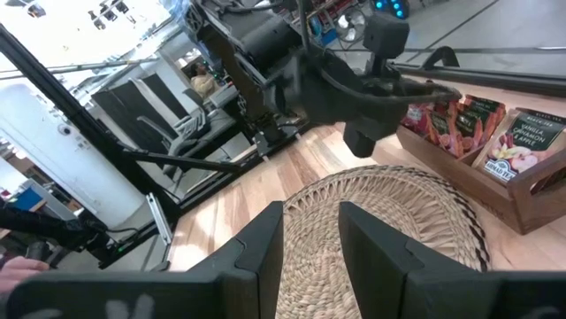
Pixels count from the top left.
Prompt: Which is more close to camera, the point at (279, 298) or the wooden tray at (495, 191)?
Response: wooden tray at (495, 191)

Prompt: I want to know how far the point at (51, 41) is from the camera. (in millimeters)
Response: 3620

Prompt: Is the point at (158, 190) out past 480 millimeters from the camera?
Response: Yes.

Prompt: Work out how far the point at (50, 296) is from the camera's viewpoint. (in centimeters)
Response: 3.6

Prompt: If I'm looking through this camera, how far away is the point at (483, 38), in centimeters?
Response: 242.4

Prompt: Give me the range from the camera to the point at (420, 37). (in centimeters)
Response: 329.2

